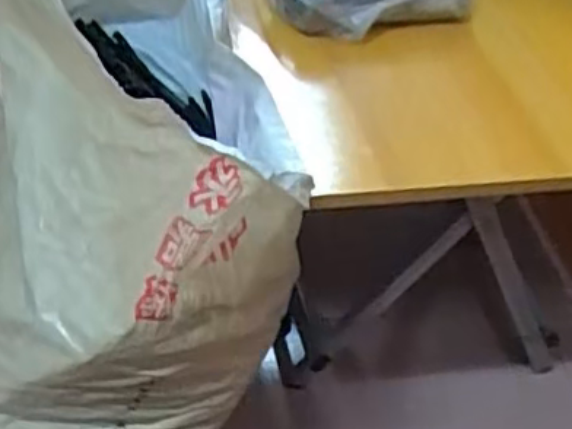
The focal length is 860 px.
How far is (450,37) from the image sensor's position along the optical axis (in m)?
0.955

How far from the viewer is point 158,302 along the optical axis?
560 mm

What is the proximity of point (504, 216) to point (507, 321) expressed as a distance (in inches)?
8.22

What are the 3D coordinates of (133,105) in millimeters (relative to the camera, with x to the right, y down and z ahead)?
(-101, -72, 567)

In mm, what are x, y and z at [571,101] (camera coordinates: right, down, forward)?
(297, -117, 949)

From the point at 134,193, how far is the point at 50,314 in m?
0.104

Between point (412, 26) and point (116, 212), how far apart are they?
46.8 cm

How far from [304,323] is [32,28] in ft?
2.185

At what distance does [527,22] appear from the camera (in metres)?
0.988

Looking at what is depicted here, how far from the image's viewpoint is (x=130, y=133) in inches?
22.69

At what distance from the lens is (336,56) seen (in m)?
0.895

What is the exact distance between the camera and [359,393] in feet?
3.781

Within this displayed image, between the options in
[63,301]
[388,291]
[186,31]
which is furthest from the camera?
[388,291]

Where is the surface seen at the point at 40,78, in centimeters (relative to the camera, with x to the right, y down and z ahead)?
(-18.5, -10.3, 64.0)

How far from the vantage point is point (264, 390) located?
116.1 centimetres

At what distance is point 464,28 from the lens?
96.4 cm

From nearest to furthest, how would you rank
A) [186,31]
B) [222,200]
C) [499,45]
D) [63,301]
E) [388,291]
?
[222,200]
[63,301]
[186,31]
[499,45]
[388,291]

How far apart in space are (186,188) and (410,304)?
2.330ft

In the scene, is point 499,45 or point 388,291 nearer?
point 499,45

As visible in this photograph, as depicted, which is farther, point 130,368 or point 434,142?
point 434,142

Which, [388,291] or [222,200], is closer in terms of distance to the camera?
[222,200]

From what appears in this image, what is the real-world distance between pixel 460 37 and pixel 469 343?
0.472 meters

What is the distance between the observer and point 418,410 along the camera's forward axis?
1122 mm
